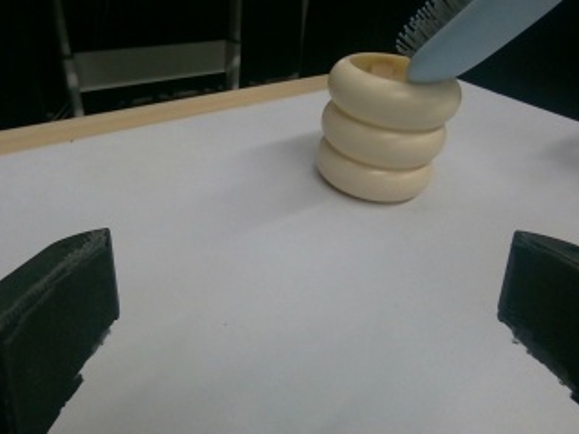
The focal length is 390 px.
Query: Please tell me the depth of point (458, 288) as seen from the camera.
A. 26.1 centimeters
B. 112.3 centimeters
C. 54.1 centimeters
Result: A.
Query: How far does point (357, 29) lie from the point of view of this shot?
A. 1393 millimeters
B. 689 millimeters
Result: A.
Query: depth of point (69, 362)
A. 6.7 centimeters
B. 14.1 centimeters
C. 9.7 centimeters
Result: A.
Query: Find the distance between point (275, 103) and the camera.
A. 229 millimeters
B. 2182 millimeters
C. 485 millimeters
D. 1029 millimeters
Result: C.
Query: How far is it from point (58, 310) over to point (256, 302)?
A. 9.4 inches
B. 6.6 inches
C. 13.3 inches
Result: B.
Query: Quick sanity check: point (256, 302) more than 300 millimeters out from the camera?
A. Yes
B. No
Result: B.
